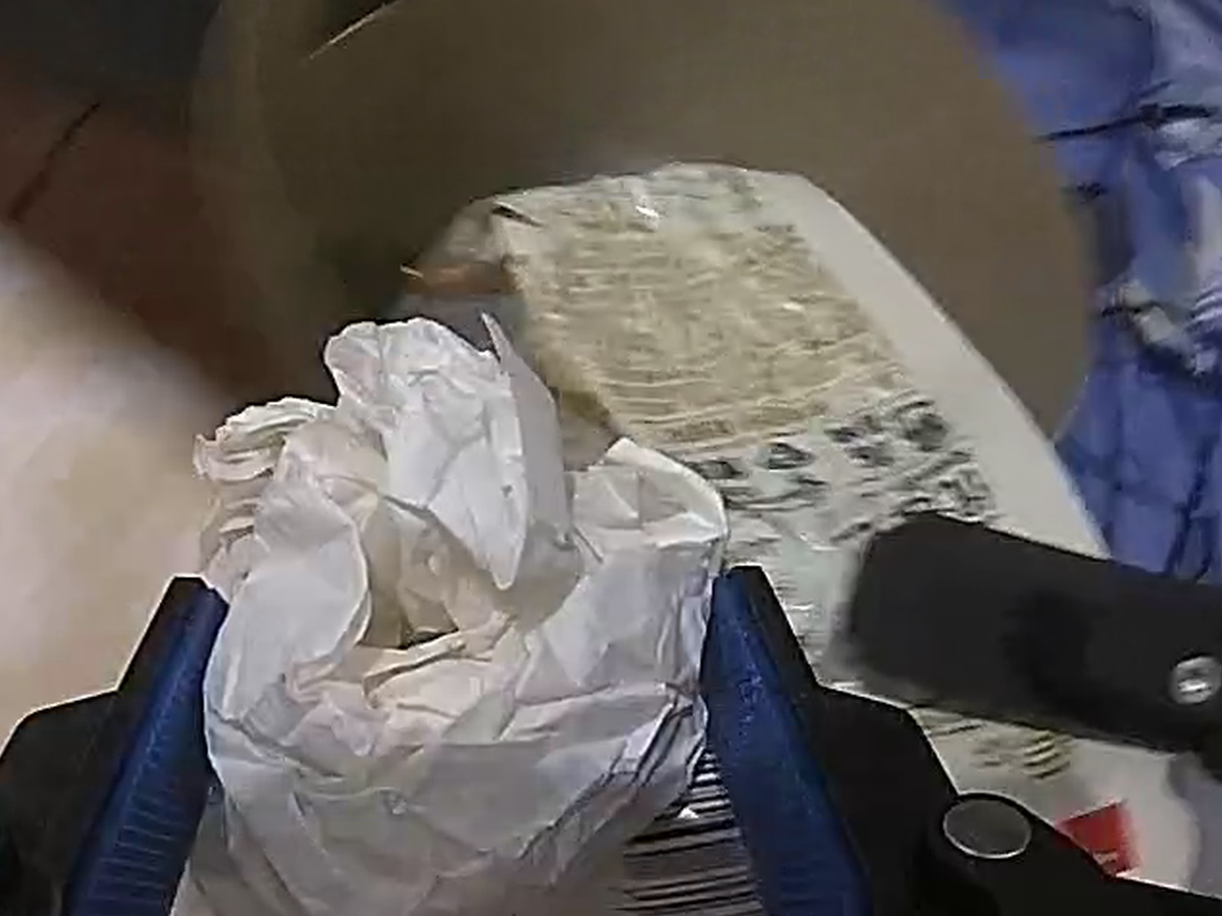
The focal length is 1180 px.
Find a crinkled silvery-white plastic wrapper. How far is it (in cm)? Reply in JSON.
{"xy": [453, 695], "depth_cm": 10.9}
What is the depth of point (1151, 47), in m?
0.600
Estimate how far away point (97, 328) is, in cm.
17.6
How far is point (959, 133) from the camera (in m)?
0.308
